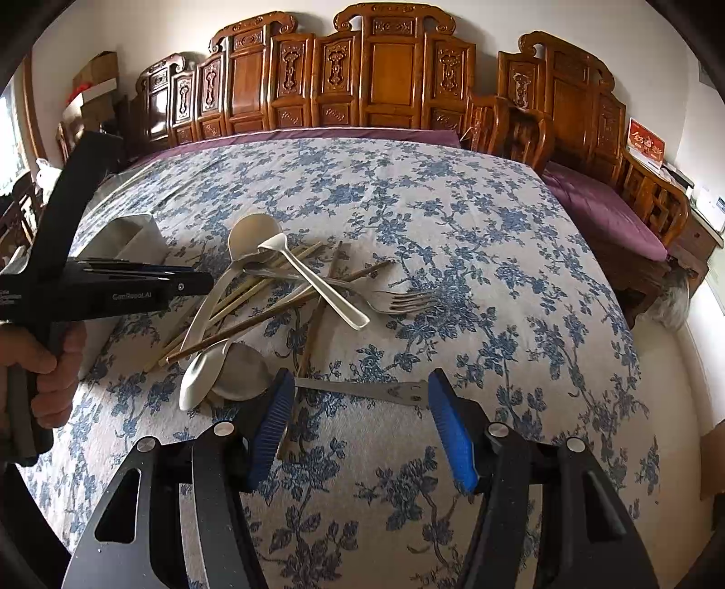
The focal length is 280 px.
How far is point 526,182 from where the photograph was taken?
0.421 metres

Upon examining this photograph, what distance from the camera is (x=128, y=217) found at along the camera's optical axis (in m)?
0.266

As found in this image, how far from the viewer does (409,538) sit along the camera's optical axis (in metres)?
0.115

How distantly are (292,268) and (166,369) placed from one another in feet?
0.481

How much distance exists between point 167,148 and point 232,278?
173.2cm

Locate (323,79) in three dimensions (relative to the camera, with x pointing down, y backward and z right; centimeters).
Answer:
(-100.2, -93.1, -16.7)

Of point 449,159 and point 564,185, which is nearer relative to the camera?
point 449,159

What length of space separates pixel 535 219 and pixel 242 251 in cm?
38.2

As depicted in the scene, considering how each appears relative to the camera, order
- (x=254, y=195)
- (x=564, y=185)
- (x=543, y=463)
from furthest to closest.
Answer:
(x=564, y=185) > (x=254, y=195) > (x=543, y=463)

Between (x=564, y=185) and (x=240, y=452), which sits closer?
(x=240, y=452)

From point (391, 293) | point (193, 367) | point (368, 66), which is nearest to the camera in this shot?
point (193, 367)

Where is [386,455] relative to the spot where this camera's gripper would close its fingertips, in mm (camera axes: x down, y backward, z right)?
(54, -21, 14)

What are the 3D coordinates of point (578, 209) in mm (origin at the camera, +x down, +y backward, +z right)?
(-265, -561, 600)

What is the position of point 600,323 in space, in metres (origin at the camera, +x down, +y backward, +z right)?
(0.019, -0.209, 0.248)

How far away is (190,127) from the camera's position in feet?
3.692

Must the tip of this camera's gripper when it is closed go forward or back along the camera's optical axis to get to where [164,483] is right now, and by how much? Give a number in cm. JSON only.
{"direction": "back", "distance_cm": 7.9}

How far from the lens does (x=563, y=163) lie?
34.77 inches

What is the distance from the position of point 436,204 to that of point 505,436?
32.4cm

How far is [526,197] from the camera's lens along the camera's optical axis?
37.6 cm

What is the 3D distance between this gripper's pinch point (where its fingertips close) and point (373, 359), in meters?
0.066

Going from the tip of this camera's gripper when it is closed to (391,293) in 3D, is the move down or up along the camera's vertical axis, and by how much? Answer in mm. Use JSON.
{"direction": "up", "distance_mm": 47}

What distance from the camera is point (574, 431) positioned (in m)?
0.146

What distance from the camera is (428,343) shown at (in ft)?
0.666

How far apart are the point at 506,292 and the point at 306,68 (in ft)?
4.280

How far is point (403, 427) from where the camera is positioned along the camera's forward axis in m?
0.163

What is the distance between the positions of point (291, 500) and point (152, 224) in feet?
1.020
